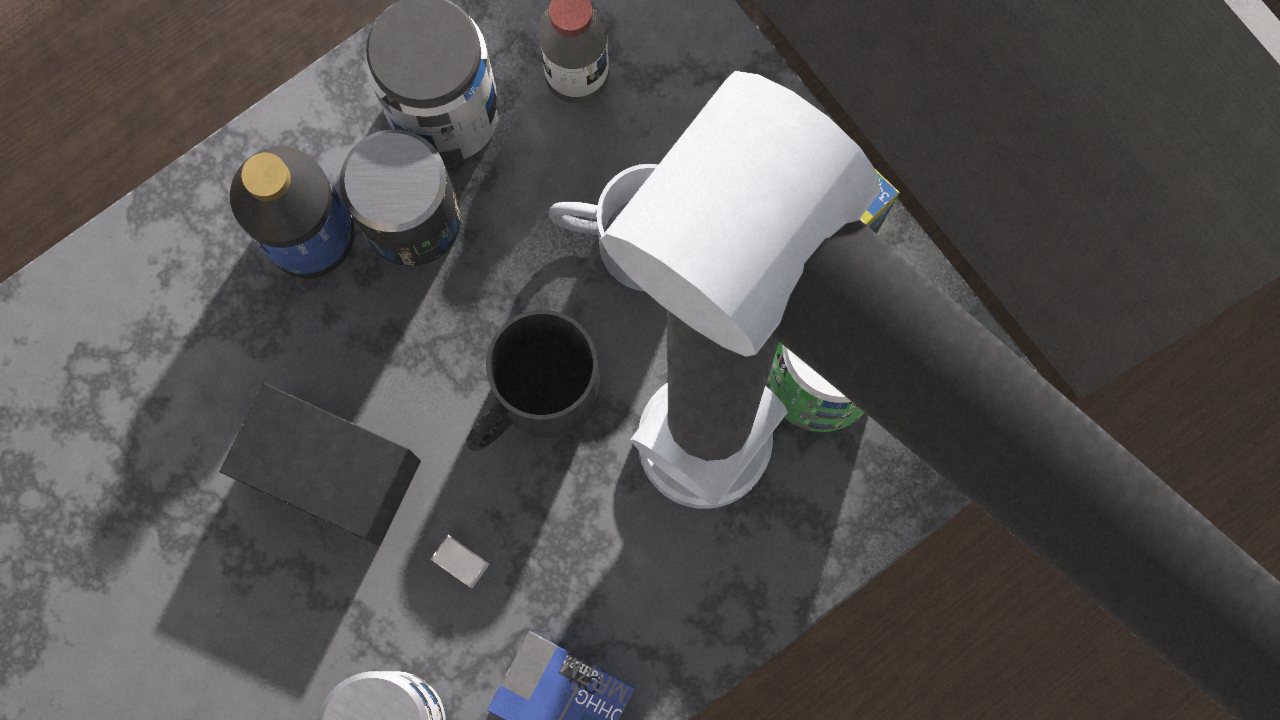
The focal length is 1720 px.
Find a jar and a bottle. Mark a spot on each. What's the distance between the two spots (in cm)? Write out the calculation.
Jar: pixel (434, 75), depth ≈ 117.5 cm
Bottle: pixel (574, 50), depth ≈ 121.8 cm
Difference in the image plane ≈ 9.7 cm
Depth difference = 121.8 - 117.5 = 4.3 cm
Straight-line distance = sqrt(difference in the image plane^2 + depth difference^2) = sqrt(9.7^2 + 4.3^2) = 10.6 cm
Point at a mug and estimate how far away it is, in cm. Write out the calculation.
Pixel: (539, 378)
Edges: (517, 315), (537, 436)
Apparent size = sqrt((537 - 517)^2 + (436 - 315)^2) = 123 px
True size ≈ 9.0 cm
Distance = focal length * true size / apparent size = 1720 * 9.0 / 123 = 125.9 cm
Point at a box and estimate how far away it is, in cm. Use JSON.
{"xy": [557, 686], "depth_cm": 120.9}
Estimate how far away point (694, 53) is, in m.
1.32
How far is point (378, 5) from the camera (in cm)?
200.8
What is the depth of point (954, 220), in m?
1.90
